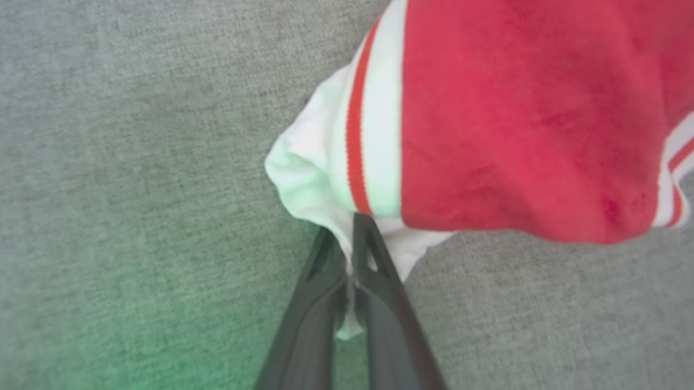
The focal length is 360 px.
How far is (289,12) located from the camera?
0.313 feet

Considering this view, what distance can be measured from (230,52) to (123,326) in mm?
74

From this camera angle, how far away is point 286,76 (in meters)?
0.094

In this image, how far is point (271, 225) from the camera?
91 mm

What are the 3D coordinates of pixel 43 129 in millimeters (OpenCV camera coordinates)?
(-77, -17, 88)

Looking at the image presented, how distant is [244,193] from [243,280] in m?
0.022

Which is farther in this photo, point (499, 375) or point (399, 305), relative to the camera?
point (499, 375)

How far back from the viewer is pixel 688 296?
100 millimetres

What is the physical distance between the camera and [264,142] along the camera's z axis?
0.092 m

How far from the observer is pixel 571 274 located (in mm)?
97

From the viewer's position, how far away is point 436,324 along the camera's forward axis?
0.308 feet

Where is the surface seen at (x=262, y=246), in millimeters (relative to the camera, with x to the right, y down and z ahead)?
(-21, 13, 91)

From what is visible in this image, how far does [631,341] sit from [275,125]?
4.52 inches

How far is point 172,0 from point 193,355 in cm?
9.3

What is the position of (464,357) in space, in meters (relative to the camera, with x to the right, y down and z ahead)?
(0.030, 0.042, 0.094)

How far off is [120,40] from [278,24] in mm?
42

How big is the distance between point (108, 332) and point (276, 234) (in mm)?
46

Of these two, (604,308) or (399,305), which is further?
(604,308)

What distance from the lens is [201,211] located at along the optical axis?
0.295 ft

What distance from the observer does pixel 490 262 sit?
0.095m
